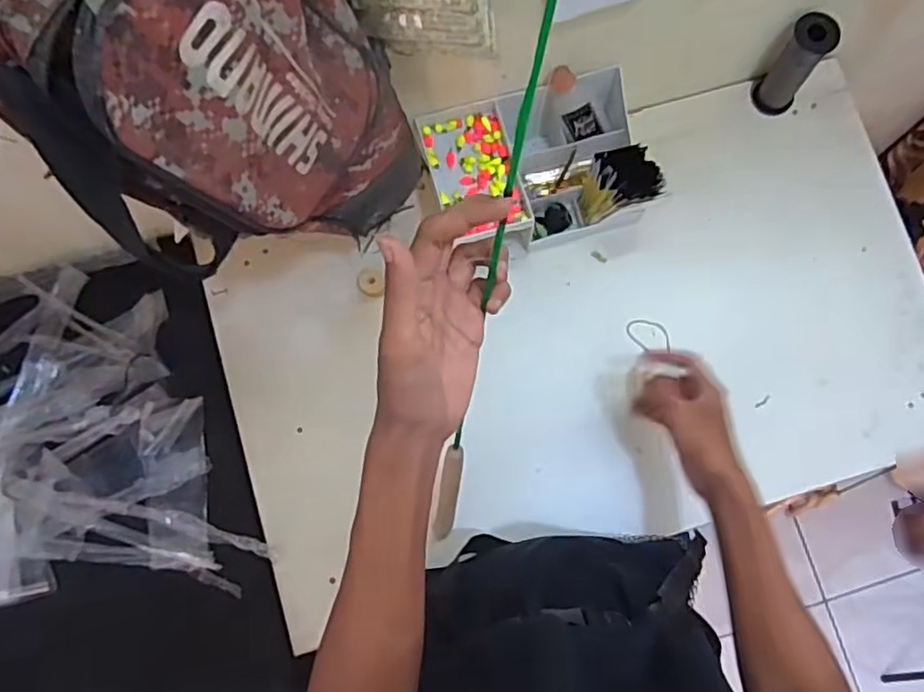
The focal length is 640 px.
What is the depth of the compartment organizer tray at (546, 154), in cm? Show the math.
Opposite edges: (430, 184), (630, 131)
True span ~ 23.4 cm
Span in the image = sqrt((630 - 430)**2 + (184 - 131)**2) = 207 px
Distance = focal length * true span / span in the image = 640 * 23.4 / 207 = 72.3 cm
